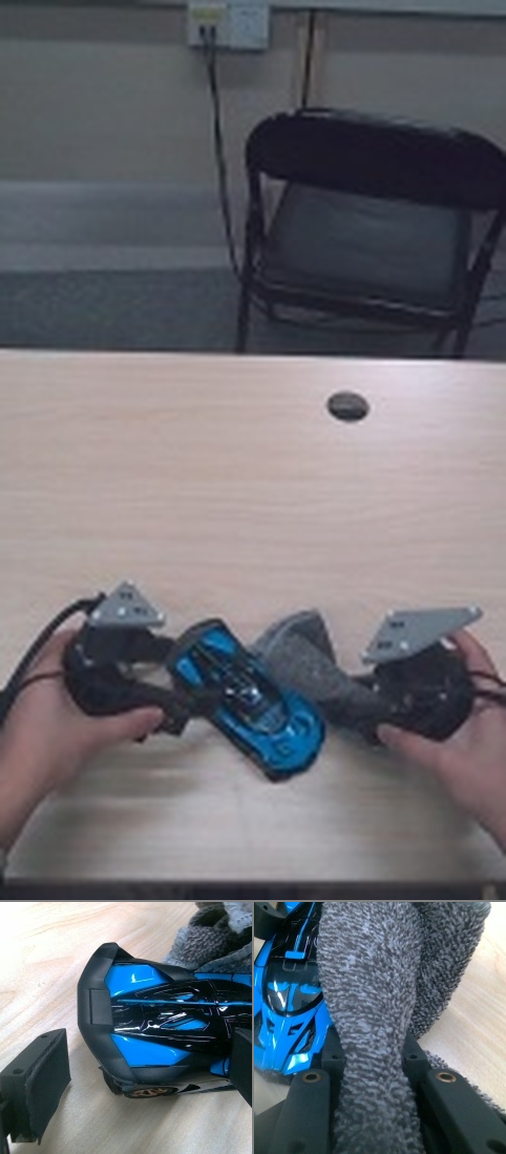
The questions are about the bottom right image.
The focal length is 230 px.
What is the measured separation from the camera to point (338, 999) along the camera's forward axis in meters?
0.081

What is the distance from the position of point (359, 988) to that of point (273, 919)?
88 mm

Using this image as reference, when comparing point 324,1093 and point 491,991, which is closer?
point 324,1093

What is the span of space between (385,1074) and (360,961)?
40mm

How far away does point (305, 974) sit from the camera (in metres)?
0.123

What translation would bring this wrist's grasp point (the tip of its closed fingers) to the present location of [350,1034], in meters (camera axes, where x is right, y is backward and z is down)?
(-0.002, 0.036, -0.004)

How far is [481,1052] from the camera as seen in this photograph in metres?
0.136

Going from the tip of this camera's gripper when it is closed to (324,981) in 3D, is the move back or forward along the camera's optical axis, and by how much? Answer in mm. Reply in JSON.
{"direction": "back", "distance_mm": 30}

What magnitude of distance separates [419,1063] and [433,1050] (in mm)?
58

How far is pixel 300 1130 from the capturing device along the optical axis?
4.7 centimetres

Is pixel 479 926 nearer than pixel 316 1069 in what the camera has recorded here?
No

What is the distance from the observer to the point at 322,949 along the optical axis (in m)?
0.082

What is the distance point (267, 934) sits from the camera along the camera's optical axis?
131 millimetres

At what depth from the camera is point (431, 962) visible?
9.8 centimetres

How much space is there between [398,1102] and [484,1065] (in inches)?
3.31

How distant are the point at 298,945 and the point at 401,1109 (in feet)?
0.347

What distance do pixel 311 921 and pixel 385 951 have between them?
0.244ft

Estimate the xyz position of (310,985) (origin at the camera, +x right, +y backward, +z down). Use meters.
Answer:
(-0.039, -0.122, -0.024)

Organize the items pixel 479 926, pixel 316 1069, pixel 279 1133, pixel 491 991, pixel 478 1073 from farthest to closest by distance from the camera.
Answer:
1. pixel 491 991
2. pixel 478 1073
3. pixel 479 926
4. pixel 316 1069
5. pixel 279 1133

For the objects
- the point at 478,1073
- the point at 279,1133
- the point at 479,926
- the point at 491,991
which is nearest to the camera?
the point at 279,1133

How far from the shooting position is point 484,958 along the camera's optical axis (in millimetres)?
167

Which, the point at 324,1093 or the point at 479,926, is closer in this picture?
the point at 324,1093

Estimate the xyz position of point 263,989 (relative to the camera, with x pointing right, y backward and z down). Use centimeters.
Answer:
(-6.6, -12.2, -2.2)

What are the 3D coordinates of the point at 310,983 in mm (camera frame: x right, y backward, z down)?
(-39, -122, -25)

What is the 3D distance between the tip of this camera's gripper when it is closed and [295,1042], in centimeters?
3.6

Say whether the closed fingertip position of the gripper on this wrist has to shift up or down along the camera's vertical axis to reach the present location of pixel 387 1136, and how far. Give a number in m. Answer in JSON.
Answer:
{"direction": "down", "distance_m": 0.021}

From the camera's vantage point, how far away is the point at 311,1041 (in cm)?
11.5
